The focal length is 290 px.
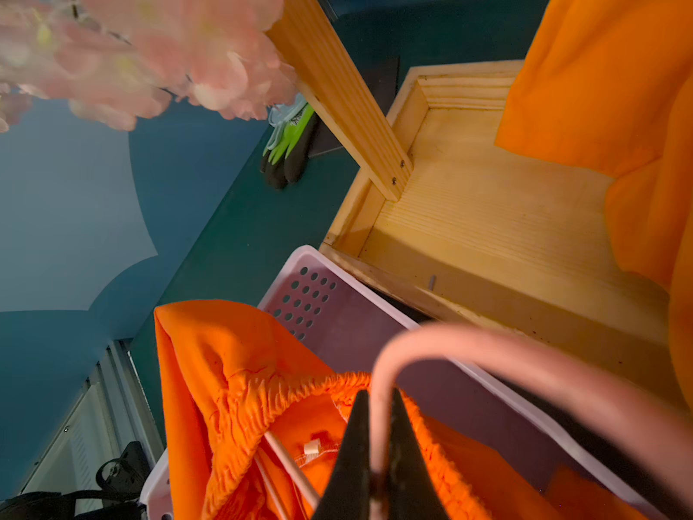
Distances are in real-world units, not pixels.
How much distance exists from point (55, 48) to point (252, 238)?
0.37 meters

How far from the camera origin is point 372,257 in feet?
1.09

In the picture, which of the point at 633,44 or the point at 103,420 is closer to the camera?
the point at 633,44

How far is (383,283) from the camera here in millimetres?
250

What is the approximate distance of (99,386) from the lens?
55.8 centimetres

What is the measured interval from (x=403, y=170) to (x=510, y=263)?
152mm

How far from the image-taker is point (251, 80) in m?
0.17

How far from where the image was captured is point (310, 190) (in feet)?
1.47

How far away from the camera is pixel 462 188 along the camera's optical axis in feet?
0.98

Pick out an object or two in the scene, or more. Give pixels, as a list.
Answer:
- pink hanger (496, 356)

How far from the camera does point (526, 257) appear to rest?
0.24 metres

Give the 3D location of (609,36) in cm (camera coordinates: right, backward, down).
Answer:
(16.7, -16.2, -13.2)

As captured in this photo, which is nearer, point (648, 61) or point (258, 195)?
point (648, 61)

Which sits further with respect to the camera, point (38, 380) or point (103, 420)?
point (38, 380)

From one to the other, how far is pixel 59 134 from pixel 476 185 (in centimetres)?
56.5

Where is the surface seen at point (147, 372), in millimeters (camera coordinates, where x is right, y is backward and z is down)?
(-315, -506, 165)

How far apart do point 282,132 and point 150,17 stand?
40.9 centimetres

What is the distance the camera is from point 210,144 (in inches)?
22.07
